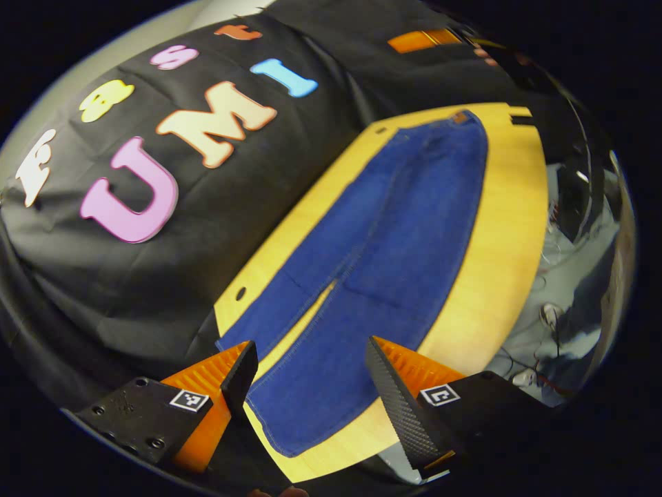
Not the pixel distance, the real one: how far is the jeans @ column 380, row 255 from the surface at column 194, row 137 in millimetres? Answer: around 685 mm
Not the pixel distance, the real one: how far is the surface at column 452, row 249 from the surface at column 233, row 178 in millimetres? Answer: around 677 mm
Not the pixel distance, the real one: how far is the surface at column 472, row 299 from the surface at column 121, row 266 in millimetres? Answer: around 875 mm
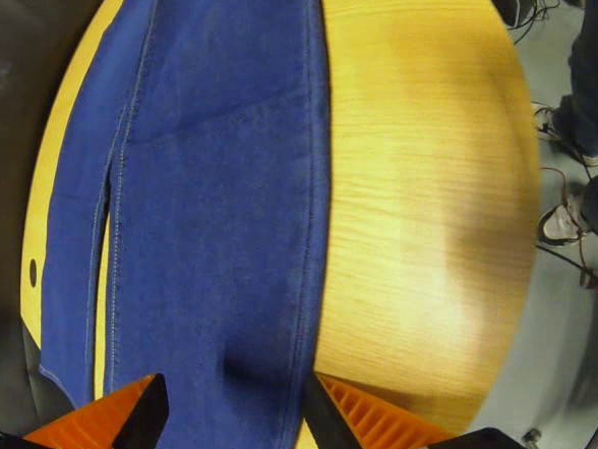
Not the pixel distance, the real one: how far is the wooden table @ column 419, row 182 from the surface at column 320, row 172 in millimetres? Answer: around 44 mm
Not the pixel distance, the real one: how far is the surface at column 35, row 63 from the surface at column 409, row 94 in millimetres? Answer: around 788 mm
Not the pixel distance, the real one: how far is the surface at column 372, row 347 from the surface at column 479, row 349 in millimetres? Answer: around 44 mm
